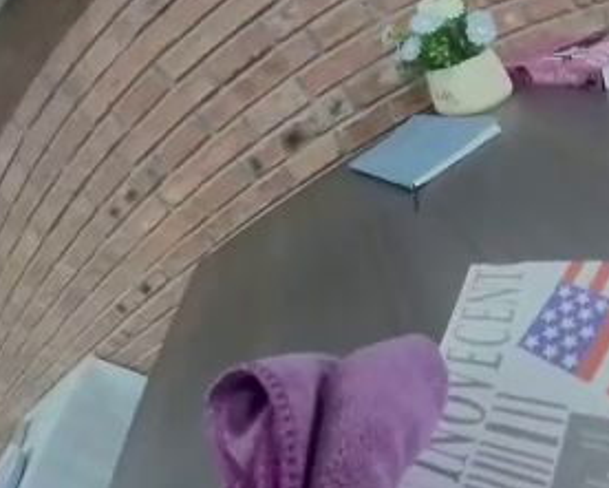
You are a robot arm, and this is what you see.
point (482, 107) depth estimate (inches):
18.9
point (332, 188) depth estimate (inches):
22.8
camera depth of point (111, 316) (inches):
33.4
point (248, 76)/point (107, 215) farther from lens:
point (107, 215)
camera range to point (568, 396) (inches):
4.1
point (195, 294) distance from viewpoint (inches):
23.9
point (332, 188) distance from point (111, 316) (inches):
27.7
